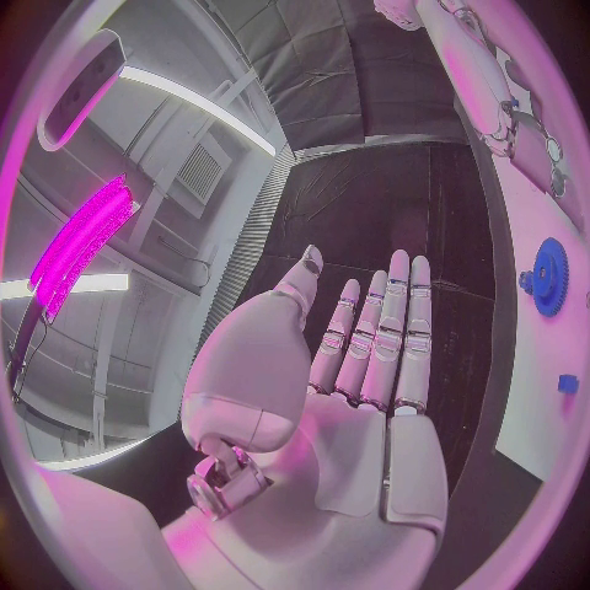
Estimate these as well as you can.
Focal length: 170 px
The camera is separated from pixel (389, 188) by 31.5 inches.
Pixel (413, 172) appears at a camera distance of 28.7 inches.
Taking pixel (419, 175) as the reference, pixel (225, 161) is farther away by 52.5 inches.
Looking at pixel (157, 327) and pixel (371, 130), the camera sits closer to pixel (371, 130).
Relative to the camera, pixel (231, 180) sits at a depth of 83.6 inches.
The distance separating pixel (413, 172) and pixel (371, 130) is roughly 18.6 inches.
The distance of pixel (419, 175) from pixel (389, 188) is about 8.1 inches.
